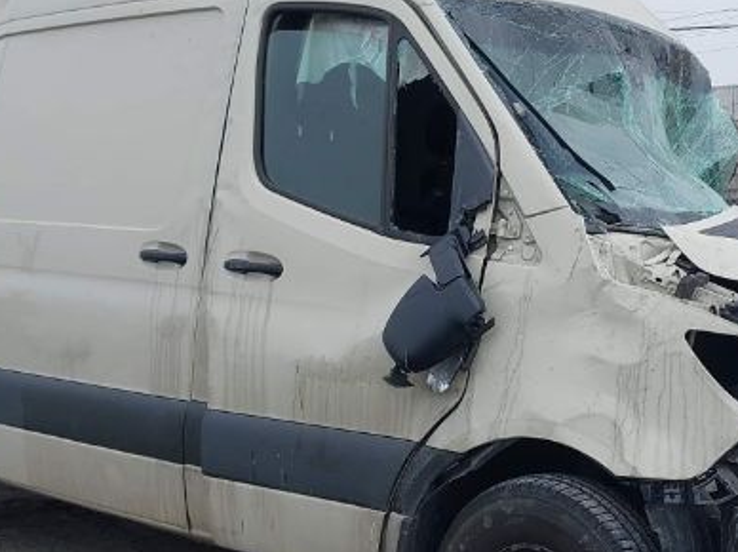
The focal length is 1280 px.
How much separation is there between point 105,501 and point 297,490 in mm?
1133

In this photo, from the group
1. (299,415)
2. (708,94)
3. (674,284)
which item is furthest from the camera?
(708,94)

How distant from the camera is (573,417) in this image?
3546mm

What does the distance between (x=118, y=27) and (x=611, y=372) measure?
263cm

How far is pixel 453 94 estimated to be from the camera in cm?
393

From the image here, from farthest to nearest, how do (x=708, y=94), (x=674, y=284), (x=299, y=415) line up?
1. (x=708, y=94)
2. (x=299, y=415)
3. (x=674, y=284)

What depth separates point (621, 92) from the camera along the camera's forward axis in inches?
176

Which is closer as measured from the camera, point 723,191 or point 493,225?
point 493,225

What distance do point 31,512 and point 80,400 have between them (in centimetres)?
220

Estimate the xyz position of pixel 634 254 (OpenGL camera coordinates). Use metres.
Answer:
(0.75, 0.06, -3.58)

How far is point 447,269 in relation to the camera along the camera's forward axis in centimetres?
375

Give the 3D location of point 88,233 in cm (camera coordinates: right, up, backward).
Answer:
(-108, 17, -504)

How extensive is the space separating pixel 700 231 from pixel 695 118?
122 centimetres

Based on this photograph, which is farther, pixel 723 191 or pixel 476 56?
pixel 723 191

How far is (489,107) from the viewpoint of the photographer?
3852 millimetres

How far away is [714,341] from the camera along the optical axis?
3618 millimetres

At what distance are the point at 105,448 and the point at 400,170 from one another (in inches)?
68.4

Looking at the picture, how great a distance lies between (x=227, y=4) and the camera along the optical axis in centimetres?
467

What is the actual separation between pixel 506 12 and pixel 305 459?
1632 millimetres

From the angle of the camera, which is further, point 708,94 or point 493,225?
point 708,94

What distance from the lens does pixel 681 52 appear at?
5.19 metres

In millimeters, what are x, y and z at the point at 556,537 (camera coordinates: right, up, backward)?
(525, -733, -3555)

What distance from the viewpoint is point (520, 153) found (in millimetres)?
3766
